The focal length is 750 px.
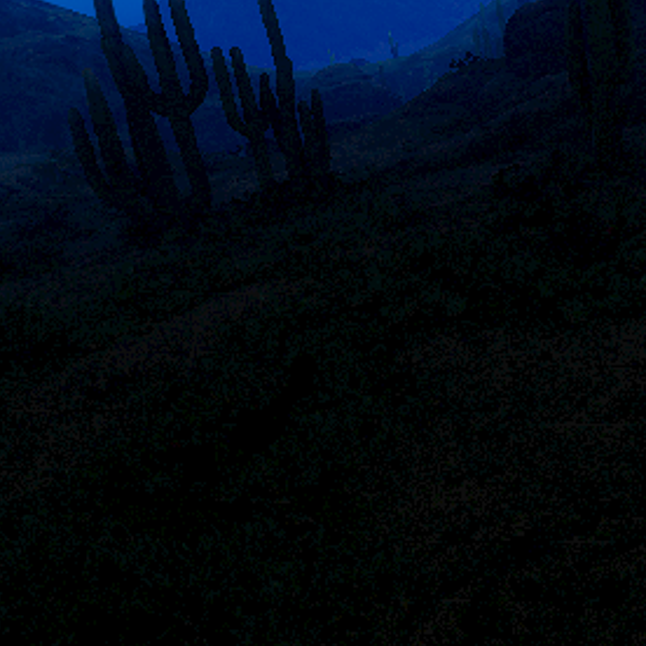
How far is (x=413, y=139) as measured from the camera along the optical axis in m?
22.8

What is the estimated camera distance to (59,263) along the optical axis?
43.3 ft

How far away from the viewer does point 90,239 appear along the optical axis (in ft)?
55.9

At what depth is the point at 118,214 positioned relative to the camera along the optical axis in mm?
21401

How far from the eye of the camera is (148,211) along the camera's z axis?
600 inches

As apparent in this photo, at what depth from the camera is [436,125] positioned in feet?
73.4

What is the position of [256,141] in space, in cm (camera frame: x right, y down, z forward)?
(-118, -331, 1356)

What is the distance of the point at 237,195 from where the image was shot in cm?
1976

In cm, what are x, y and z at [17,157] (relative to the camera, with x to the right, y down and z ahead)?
(-1468, -810, 3733)

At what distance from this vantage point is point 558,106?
53.2ft

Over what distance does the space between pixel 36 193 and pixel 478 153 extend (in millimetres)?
17527

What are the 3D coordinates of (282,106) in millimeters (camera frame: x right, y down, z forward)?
(-714, -3953, 13501)

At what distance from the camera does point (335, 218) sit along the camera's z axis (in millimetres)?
10752
